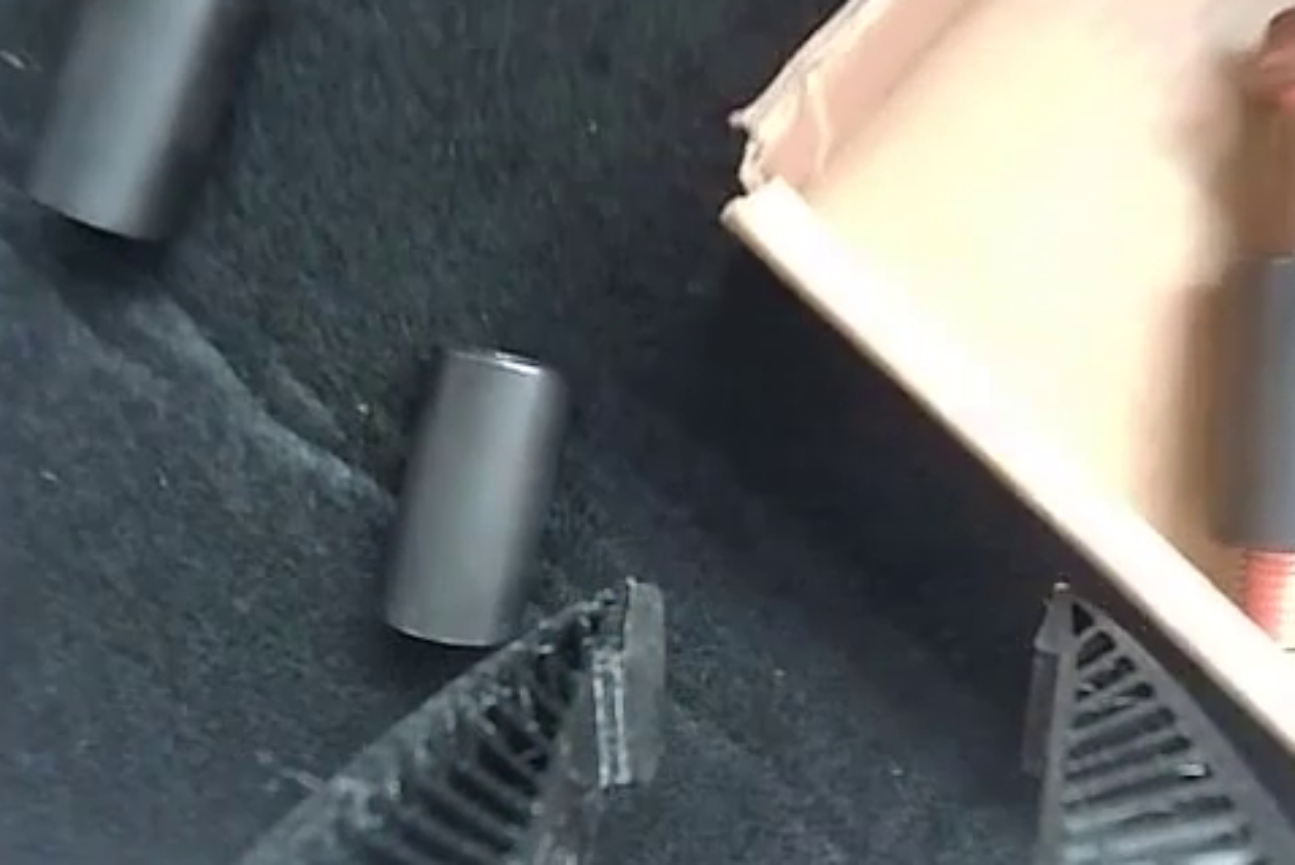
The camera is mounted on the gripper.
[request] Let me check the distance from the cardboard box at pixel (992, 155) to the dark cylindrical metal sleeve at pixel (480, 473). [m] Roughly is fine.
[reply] Best guess: 0.08 meters.
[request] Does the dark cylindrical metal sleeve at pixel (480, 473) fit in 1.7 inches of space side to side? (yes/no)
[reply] yes
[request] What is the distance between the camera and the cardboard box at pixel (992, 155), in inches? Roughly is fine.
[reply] Close to 6 inches.
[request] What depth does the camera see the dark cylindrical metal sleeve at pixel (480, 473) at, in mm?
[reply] Depth: 146 millimeters.
